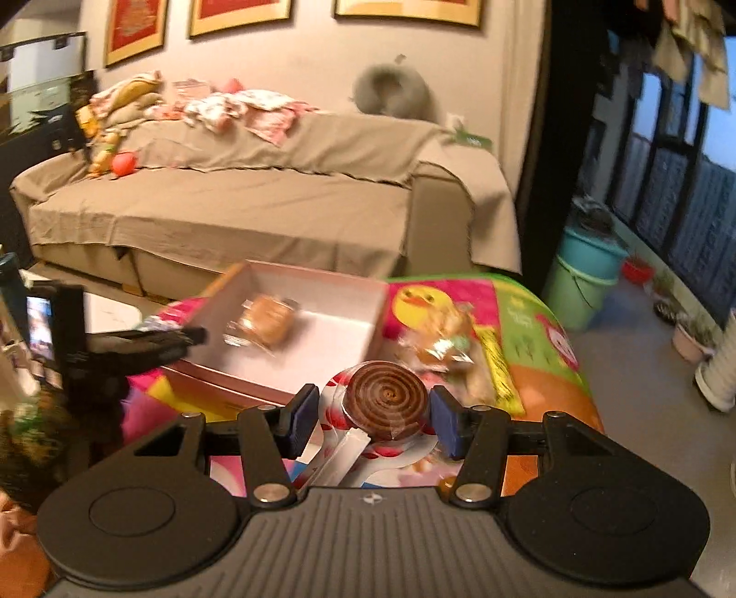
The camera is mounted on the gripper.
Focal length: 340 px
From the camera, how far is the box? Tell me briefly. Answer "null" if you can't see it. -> The camera is 0.439 m from the box.
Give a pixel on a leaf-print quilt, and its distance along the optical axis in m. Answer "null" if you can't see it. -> null
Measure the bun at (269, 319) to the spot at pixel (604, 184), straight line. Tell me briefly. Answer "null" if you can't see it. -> Looks like 4.111 m.
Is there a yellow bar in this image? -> yep
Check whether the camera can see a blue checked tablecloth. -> nope
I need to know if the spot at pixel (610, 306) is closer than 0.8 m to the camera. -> nope
